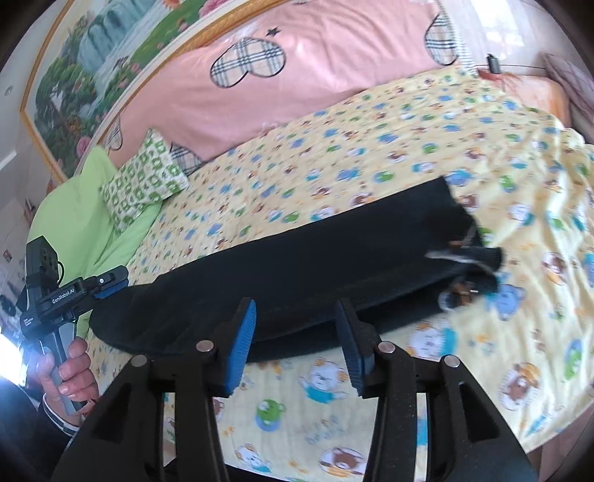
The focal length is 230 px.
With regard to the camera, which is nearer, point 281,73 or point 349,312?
point 349,312

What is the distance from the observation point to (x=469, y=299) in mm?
112

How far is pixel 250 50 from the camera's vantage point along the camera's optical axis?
0.451 metres

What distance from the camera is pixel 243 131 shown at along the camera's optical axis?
585 millimetres

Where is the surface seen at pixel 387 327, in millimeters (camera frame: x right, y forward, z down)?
(62, 136, 55)

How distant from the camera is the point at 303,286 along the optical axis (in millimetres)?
190

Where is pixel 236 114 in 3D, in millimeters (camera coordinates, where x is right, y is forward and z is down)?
(-164, 552, -369)

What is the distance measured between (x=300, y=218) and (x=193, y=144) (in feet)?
1.770

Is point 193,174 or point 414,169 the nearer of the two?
point 414,169

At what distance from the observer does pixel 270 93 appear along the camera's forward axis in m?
0.517

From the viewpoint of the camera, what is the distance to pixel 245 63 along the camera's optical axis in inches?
18.33

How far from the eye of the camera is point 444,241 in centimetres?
13.3

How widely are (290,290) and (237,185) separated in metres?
0.370

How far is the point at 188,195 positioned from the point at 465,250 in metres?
0.667

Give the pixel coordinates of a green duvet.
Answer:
(85, 207)

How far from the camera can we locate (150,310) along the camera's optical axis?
0.977 ft

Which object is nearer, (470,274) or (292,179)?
(470,274)

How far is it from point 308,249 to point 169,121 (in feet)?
2.177
